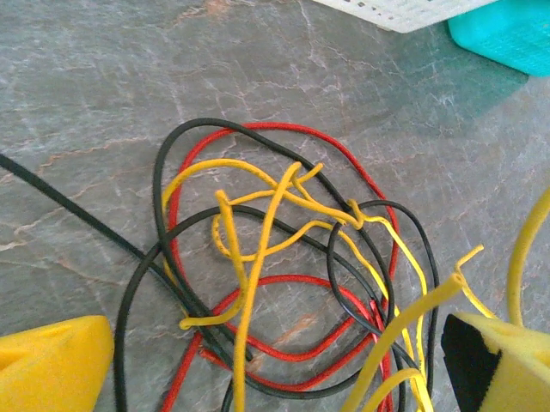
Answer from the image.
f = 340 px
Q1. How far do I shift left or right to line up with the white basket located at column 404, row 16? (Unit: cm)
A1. Right: 8.5cm

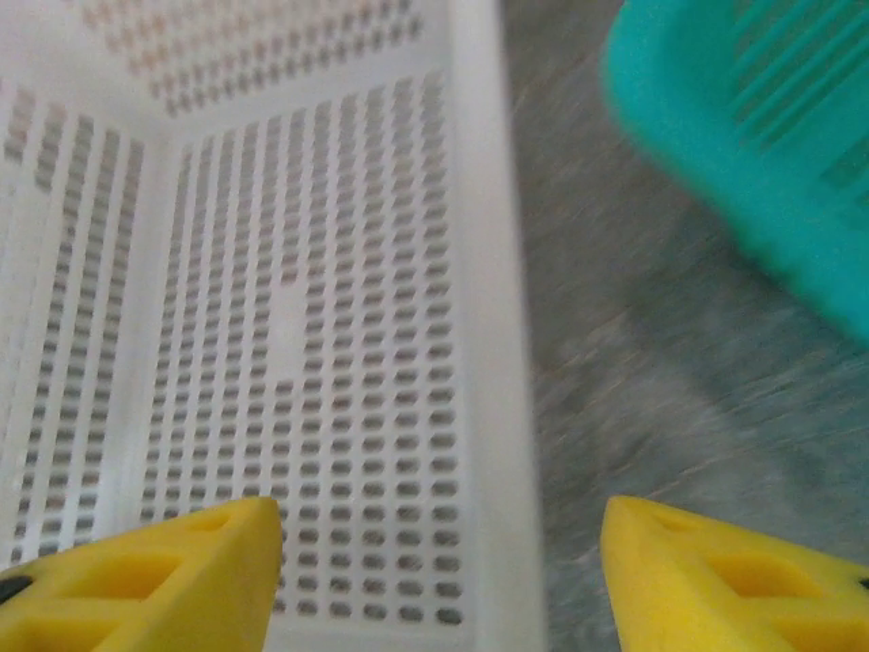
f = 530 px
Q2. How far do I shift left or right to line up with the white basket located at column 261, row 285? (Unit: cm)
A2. Left: 9.3cm

